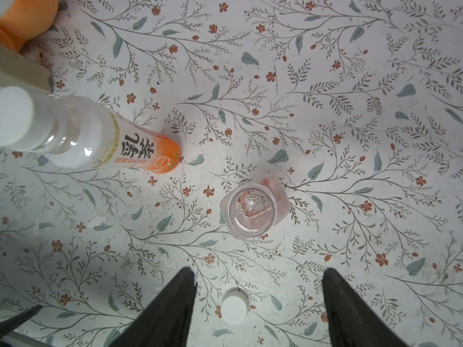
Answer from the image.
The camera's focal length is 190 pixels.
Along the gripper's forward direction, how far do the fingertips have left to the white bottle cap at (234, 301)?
0.112 meters
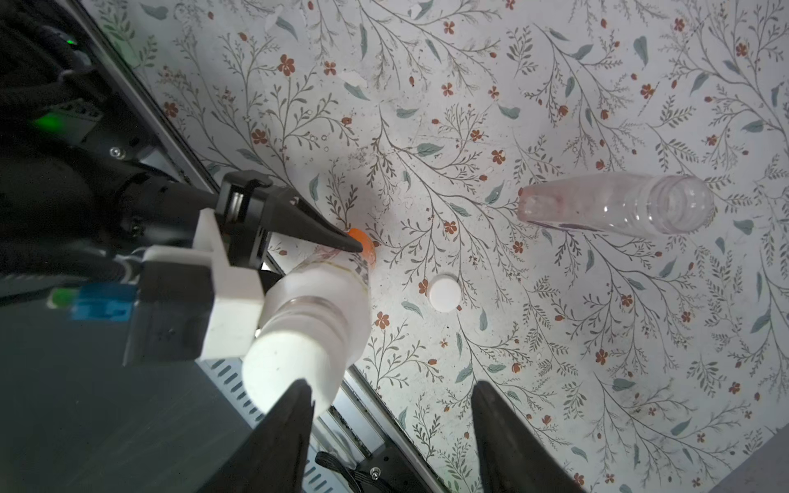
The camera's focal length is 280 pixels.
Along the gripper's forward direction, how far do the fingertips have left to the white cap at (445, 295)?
0.200 meters
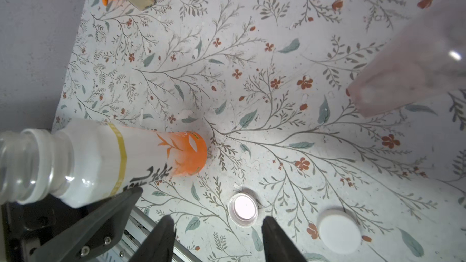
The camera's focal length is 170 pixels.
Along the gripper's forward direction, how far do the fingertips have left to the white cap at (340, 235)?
0.057 meters
